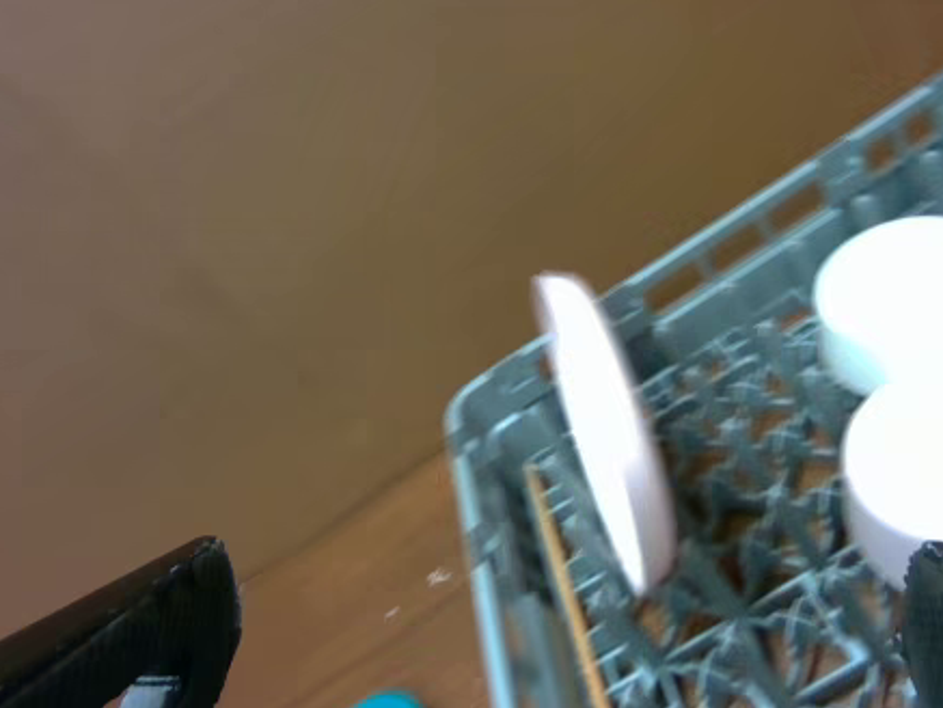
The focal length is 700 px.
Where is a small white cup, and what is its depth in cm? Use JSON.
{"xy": [922, 301], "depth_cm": 37.5}
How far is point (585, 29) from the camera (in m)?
0.518
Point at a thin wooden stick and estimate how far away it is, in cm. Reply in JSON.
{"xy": [577, 618], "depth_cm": 43.3}
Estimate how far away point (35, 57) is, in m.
0.427
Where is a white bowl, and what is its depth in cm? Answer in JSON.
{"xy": [596, 387], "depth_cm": 31.7}
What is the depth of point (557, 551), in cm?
47.9
